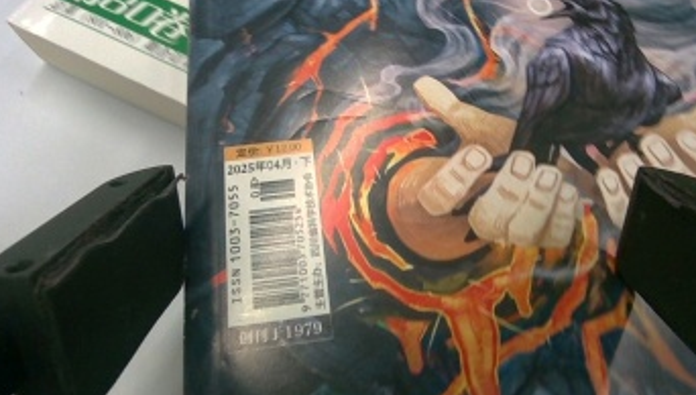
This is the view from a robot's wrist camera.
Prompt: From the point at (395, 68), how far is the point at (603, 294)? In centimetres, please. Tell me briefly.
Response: roughly 6.1 cm

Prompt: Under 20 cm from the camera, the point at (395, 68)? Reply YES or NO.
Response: YES

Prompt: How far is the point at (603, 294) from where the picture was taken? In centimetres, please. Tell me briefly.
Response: About 8.0 cm from the camera.

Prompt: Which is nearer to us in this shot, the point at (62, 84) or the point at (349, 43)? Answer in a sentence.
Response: The point at (349, 43) is closer to the camera.

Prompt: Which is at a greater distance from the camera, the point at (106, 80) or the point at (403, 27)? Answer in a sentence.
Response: The point at (106, 80) sits farther back.

